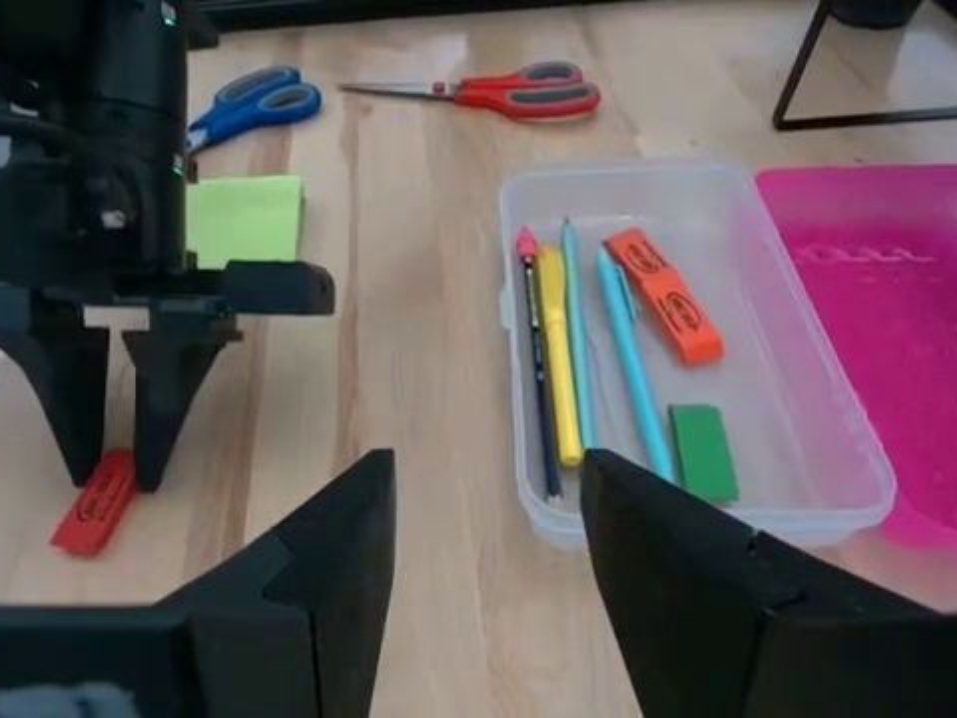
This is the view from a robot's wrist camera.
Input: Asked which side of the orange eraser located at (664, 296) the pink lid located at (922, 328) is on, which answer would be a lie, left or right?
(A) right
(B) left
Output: B
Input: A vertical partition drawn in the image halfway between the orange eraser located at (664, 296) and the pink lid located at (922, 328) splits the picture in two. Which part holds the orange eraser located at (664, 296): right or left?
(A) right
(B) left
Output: B
